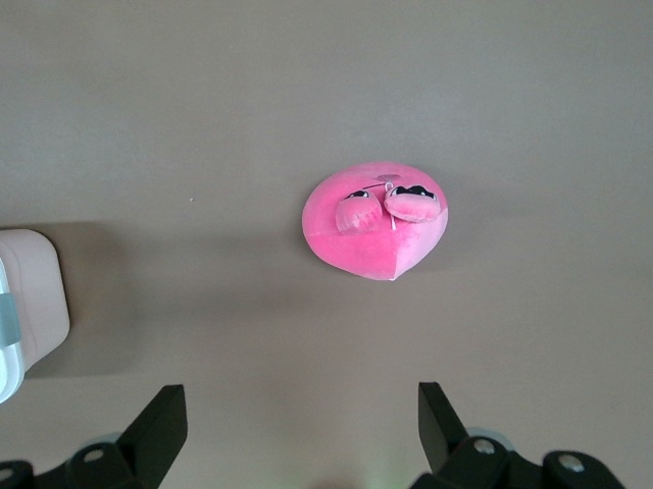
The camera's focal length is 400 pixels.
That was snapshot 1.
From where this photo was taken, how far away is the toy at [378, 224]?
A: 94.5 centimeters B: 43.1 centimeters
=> B
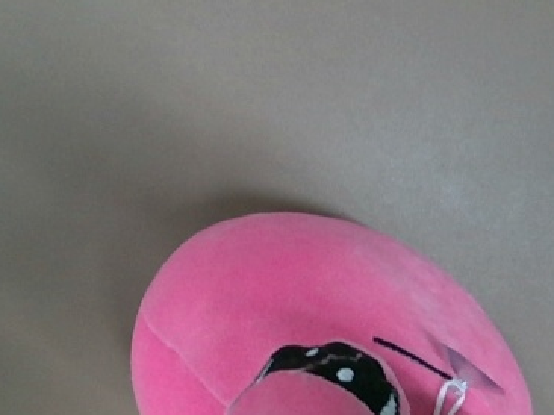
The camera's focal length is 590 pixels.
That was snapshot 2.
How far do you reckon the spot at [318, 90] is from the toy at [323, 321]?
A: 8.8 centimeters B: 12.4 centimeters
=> B
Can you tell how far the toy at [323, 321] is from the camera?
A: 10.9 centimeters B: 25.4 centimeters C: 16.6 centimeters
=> B
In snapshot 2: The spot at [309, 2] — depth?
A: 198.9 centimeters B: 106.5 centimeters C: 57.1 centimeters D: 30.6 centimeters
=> D
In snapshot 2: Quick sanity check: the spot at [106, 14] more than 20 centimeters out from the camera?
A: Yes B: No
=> A
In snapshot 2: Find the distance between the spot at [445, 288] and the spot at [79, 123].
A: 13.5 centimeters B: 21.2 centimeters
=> B
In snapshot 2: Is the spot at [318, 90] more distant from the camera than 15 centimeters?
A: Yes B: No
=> A
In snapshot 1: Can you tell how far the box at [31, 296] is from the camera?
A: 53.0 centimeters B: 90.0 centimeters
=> A
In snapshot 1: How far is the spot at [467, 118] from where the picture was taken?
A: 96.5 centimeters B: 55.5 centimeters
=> B
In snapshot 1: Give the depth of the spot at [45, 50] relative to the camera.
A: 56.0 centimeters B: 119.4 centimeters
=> A
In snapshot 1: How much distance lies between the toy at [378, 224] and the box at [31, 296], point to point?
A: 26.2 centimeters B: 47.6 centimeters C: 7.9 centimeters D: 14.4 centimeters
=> B
